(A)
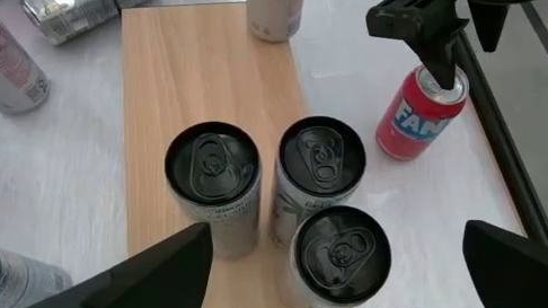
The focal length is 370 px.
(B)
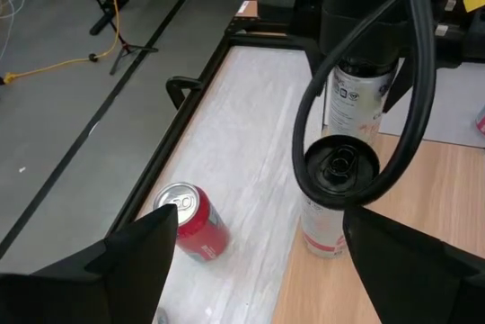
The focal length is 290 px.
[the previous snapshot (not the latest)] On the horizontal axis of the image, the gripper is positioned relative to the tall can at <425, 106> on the left.
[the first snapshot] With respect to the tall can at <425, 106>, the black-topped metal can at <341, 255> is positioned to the left in the frame.
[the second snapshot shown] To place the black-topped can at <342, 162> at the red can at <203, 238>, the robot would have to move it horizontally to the left in the image.
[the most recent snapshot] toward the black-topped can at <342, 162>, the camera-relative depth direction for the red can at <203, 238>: closer
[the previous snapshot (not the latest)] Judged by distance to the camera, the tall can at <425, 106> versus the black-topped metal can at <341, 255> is farther.
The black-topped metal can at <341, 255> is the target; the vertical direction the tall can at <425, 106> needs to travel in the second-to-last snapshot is down.
